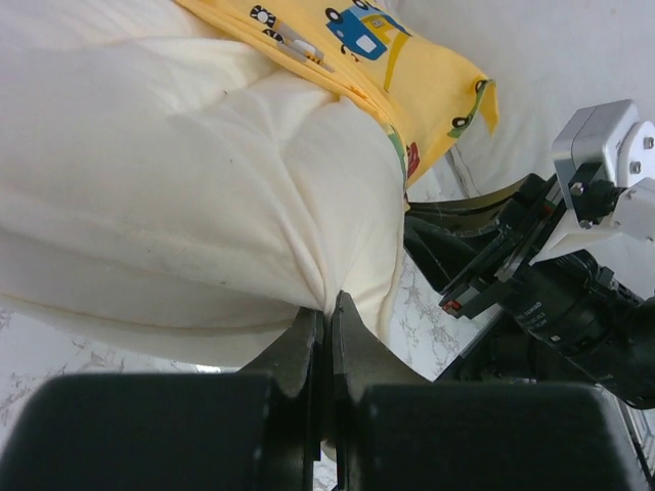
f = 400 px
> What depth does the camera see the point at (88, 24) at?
0.226 metres or so.
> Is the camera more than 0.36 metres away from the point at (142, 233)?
no
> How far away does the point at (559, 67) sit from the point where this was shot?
I'd say 0.466 metres.
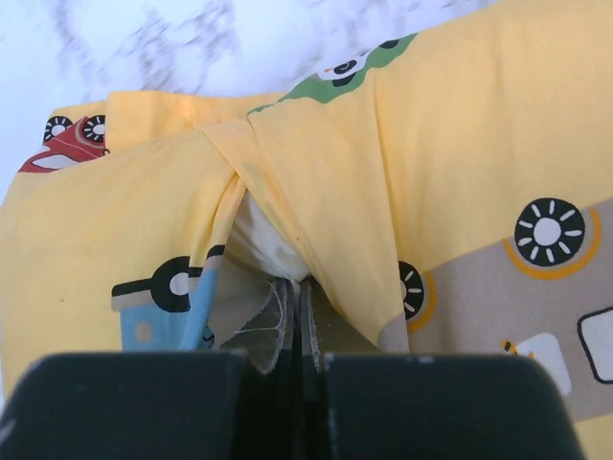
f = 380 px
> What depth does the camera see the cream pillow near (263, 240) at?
0.127 metres or so.
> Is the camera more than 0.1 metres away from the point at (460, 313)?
yes
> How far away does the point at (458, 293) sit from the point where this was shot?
I'd say 0.129 metres.
